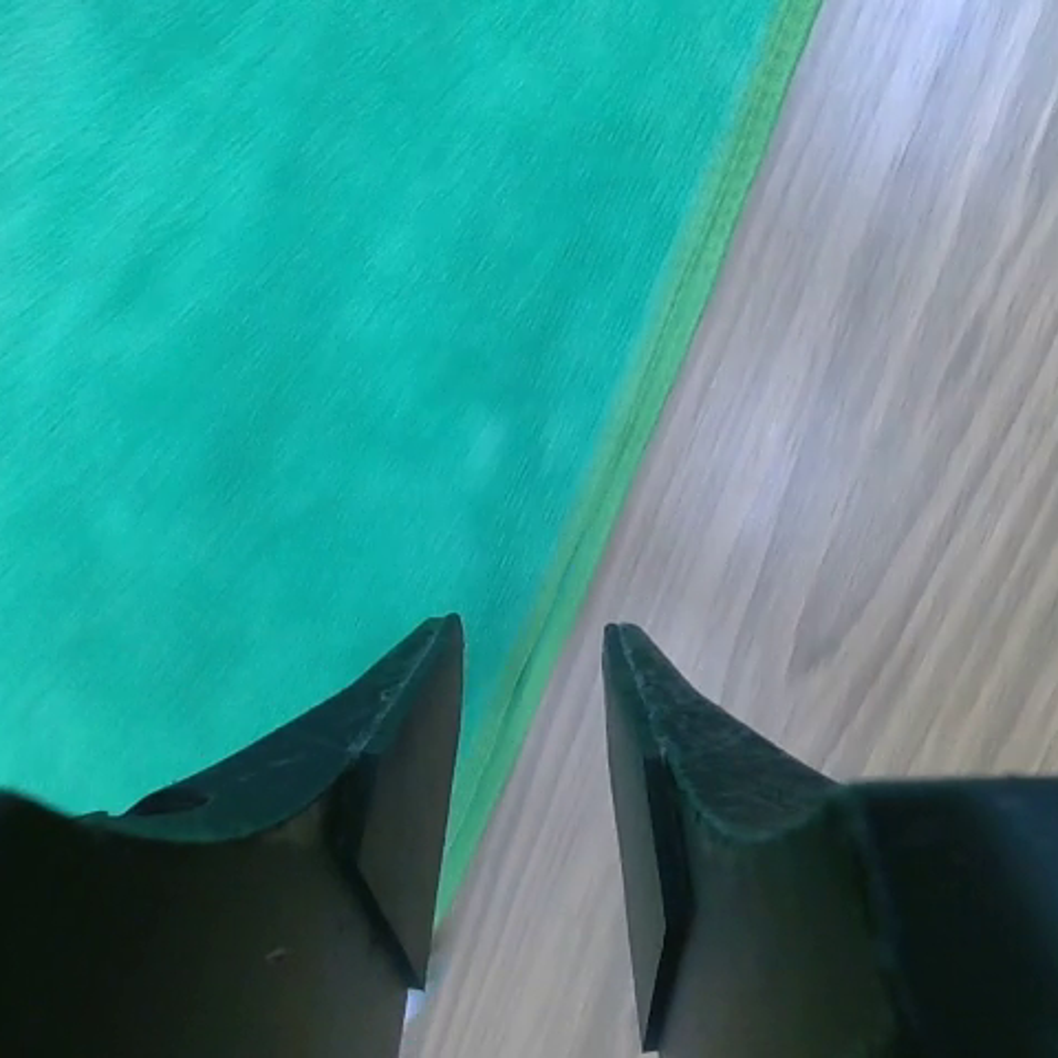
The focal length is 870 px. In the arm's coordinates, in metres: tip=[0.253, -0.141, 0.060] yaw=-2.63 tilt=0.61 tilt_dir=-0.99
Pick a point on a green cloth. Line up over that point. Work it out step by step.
Green cloth: pixel (289, 307)
Spot straight below the gripper: (548, 555)
Gap right in the picture ≈ -0.052 m
Gap up in the picture ≈ 0.054 m
Picture right, in the arm's axes = (cos(yaw), sin(yaw)) = (cos(-2.63), sin(-2.63)) = (-0.872, -0.490)
Picture up, in the arm's axes = (-sin(yaw), cos(yaw)) = (0.490, -0.872)
Move = gap right × picture right + gap up × picture up = -0.052 × (-0.872, -0.490) + 0.054 × (0.490, -0.872) = (0.072, -0.022) m
New position = tip + move = (0.253, -0.141) + (0.072, -0.022) = (0.325, -0.163) m
Length of the move = √(0.072² + (-0.022)²) = 0.075 m
Lined up to begin with (within 0.02 m)? 0.075 ≥ 0.02, so no
